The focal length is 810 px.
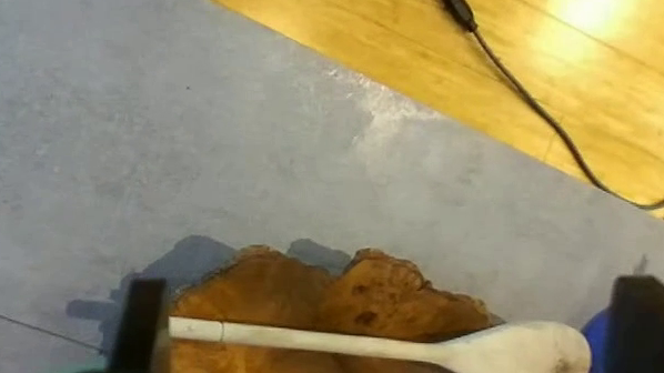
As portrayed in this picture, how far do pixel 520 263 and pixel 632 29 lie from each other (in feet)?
3.139

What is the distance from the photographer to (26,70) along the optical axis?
461 mm

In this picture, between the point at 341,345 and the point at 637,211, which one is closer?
the point at 341,345

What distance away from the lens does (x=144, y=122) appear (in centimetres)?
49.0

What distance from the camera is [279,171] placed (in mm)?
524

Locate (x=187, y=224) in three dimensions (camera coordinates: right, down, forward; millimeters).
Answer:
(-92, 24, 506)

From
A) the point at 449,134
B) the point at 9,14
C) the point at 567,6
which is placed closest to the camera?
the point at 9,14

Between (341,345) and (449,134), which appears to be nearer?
(341,345)

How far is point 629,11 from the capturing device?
141.5 cm

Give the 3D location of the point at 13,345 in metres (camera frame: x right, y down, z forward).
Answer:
(-0.194, 0.098, 0.477)

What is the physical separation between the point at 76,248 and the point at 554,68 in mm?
1058

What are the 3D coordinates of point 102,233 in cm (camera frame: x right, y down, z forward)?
(-14.1, 2.9, 48.8)

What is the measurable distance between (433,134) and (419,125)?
12 mm

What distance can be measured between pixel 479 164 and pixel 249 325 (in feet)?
0.658

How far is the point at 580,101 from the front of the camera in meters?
1.408

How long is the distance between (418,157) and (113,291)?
8.64 inches

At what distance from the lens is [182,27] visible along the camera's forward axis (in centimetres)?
49.1

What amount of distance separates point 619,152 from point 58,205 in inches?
46.05

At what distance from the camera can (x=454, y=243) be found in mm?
574

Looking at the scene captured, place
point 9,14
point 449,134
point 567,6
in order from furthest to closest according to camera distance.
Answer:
point 567,6, point 449,134, point 9,14

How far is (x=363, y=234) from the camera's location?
550 mm

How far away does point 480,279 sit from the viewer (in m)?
0.584
